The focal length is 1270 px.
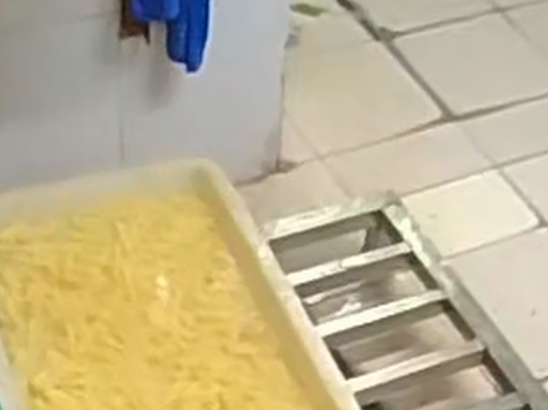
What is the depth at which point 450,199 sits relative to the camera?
86.66 inches

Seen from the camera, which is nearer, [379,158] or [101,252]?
[101,252]

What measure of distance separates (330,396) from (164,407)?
0.211 metres

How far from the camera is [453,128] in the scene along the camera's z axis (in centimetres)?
234.4

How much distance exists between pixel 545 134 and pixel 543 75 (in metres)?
0.219

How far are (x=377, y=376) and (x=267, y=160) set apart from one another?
61.2 centimetres

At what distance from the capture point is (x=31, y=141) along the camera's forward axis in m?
2.023

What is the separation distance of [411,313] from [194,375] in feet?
1.441

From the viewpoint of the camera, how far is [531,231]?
2.165 meters

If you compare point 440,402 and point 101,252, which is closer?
point 101,252

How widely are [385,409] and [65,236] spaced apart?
50.9cm

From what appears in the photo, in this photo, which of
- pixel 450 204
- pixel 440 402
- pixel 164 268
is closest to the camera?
pixel 164 268

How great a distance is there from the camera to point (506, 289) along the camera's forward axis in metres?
2.060

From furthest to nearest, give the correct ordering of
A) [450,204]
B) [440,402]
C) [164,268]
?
[450,204], [440,402], [164,268]

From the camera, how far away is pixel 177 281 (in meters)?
1.615

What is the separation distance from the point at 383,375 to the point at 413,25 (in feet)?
3.736

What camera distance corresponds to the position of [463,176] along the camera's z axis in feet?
7.428

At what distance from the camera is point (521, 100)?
243.6 centimetres

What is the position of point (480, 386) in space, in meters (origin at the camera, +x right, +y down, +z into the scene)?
(0.300, 0.263, 1.822)

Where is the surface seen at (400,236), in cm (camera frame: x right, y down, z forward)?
(19.5, 4.9, 195.4)

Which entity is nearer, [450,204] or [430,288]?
[430,288]

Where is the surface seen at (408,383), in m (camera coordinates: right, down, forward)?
(0.184, 0.245, 1.731)

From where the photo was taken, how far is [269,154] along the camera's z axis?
7.235 ft
